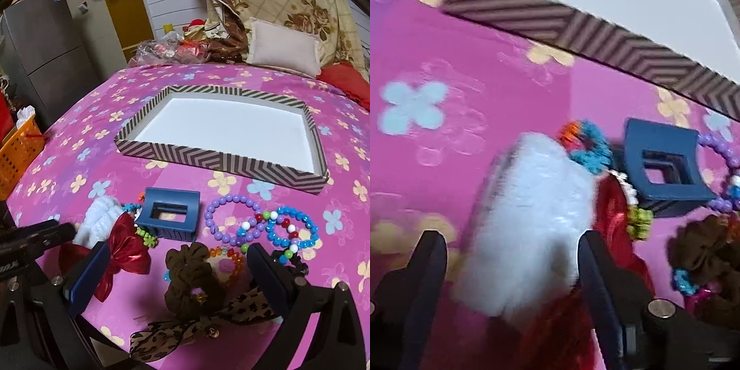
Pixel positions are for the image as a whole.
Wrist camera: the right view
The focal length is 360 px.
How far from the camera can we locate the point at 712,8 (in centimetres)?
39.7

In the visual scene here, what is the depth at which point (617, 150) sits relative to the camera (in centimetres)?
20.8

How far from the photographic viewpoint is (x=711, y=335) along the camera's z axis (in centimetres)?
7.8

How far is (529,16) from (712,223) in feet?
0.57

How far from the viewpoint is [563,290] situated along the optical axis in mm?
145

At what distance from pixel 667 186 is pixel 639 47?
103mm

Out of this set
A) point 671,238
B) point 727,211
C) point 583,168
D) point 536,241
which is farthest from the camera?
point 727,211

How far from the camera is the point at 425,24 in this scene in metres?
0.20

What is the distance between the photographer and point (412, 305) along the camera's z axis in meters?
0.08

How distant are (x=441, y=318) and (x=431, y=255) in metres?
0.06

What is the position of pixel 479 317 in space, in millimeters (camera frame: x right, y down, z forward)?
(-33, 61, 156)

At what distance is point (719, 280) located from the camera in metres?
0.19

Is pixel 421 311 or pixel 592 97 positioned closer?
pixel 421 311

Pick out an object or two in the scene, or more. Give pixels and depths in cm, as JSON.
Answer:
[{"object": "white fluffy scrunchie", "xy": [531, 222], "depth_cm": 14.7}]

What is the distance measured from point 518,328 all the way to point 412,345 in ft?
0.24

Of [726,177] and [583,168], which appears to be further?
[726,177]

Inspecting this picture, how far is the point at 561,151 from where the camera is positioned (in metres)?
0.16

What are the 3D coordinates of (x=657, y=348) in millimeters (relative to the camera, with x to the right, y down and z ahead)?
(24, 38, 76)
